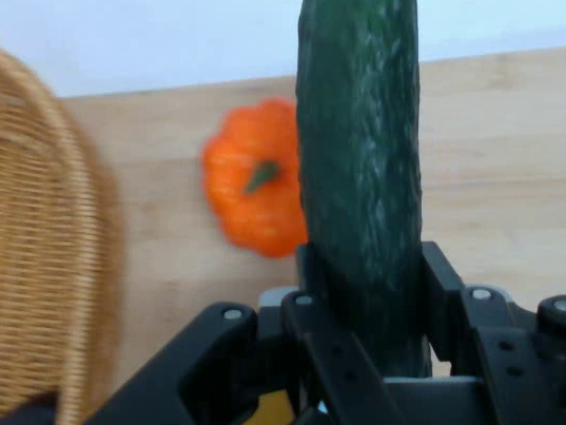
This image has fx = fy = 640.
Report the depth value at the surface at (402,330). Round it. Answer: About 7 in
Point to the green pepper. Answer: I don't see the green pepper anywhere in the frame.
I'm trying to tell which is farther from the camera, the surface at (542,177) or the cucumber seen at (359,154). Answer: The surface at (542,177)
